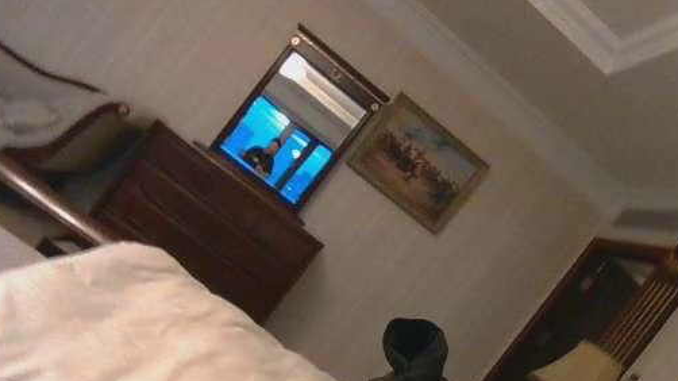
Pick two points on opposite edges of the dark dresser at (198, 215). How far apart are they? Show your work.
Real span ≈ 109.6 cm
Opposite edges: (127, 167), (295, 281)
Span in pixels = √((295 − 127)² + (281 − 167)²) = 203 px
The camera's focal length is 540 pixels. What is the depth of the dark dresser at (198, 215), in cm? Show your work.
Depth = focal length × real span ÷ span in pixels = 540 × 109.6 ÷ 203 = 291.5 cm
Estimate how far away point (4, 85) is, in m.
2.975
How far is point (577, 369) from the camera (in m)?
2.523
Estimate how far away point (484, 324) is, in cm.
382.3
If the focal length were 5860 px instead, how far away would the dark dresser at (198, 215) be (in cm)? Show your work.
Depth = focal length × real span ÷ span in pixels = 5860 × 109.6 ÷ 203 = 3163.8 cm
